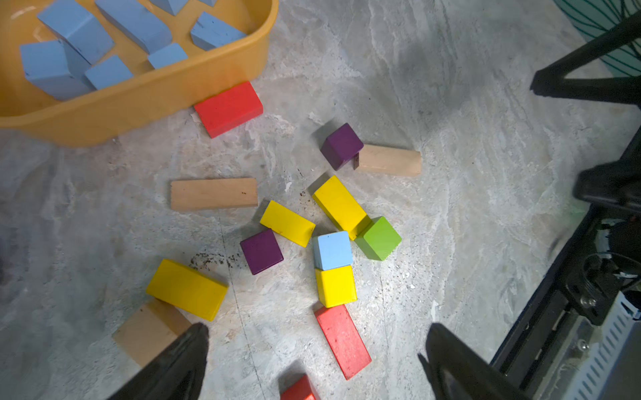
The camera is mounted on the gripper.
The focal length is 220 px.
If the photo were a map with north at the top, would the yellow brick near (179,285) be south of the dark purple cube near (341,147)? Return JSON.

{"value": "yes"}

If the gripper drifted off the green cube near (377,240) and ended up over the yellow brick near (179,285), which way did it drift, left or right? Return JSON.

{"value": "left"}

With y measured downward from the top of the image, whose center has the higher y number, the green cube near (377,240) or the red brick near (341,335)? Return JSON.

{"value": "the red brick"}

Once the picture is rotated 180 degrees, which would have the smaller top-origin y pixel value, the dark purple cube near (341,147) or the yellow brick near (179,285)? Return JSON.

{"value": "the yellow brick"}

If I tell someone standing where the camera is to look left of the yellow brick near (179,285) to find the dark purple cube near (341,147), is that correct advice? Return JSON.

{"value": "no"}

